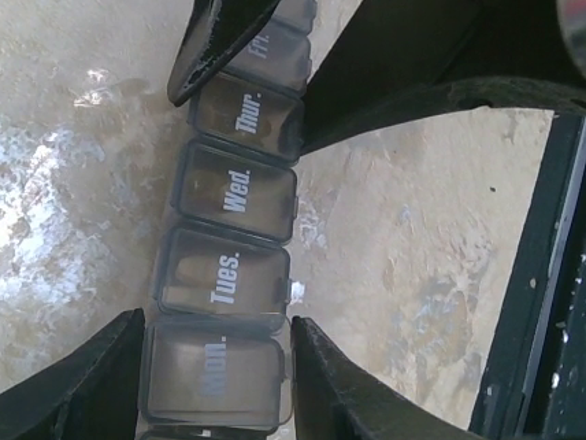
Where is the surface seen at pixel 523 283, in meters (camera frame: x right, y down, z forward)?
(0.121, 0.034, 0.291)

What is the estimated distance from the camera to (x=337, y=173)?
0.25 meters

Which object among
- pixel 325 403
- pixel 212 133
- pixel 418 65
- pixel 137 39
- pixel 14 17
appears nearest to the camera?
pixel 325 403

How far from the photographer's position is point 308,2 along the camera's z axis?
209 mm

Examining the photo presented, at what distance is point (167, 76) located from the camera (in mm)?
217

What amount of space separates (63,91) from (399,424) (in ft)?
0.57

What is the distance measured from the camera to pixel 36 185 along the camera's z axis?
18.5 centimetres

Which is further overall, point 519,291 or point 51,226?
point 519,291

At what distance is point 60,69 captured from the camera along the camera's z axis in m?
0.20

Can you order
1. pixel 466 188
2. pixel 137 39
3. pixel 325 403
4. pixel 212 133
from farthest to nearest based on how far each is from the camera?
pixel 466 188 → pixel 137 39 → pixel 212 133 → pixel 325 403

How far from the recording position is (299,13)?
0.20 metres

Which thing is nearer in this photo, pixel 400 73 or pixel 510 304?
pixel 400 73

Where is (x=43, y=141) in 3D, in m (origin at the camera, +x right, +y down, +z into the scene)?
(-0.092, -0.029, 0.189)

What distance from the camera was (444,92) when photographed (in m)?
0.14

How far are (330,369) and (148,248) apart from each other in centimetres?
11.7

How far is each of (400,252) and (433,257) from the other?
0.02m

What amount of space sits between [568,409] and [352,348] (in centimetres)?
12.9

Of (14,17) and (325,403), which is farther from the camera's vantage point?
(14,17)

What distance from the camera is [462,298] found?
0.27 meters

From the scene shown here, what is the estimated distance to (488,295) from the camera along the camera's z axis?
0.897ft

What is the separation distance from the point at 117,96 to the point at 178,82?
50 millimetres

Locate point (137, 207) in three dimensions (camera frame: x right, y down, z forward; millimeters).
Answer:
(-60, -5, 200)

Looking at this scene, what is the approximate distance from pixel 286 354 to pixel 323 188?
0.11 meters
